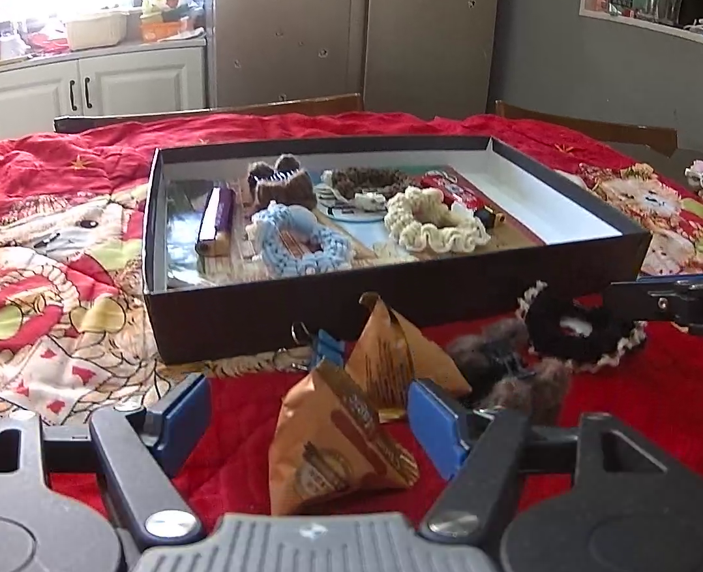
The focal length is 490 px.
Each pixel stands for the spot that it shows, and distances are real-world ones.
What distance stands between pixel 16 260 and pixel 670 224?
575 millimetres

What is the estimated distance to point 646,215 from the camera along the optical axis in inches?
16.93

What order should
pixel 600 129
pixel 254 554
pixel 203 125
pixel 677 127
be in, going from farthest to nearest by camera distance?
pixel 677 127
pixel 600 129
pixel 203 125
pixel 254 554

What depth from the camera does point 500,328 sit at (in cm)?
21.4

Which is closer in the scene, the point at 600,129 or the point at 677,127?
the point at 600,129

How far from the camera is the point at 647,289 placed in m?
0.204

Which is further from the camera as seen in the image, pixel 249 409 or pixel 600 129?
pixel 600 129

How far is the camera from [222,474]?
0.557 ft

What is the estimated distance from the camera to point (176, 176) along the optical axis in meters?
0.374

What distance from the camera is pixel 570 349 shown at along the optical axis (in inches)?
9.24

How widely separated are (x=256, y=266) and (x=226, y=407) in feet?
0.359

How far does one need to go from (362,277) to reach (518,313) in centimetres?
9.1

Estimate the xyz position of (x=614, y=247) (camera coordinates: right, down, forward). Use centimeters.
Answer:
(17.0, -2.3, 28.0)

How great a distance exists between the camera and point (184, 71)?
1.516m

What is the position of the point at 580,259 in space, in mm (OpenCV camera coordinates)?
(140, -15, 273)

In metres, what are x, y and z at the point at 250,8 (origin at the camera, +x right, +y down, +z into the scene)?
(-0.271, -0.772, 1.177)

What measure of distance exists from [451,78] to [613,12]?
1.960 feet

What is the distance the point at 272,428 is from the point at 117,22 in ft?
5.895

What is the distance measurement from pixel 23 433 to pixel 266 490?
0.106 metres

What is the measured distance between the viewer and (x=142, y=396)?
19.7cm

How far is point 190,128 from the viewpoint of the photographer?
20.66 inches

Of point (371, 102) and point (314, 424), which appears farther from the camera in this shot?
point (371, 102)

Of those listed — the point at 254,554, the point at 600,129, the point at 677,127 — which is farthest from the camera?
the point at 677,127
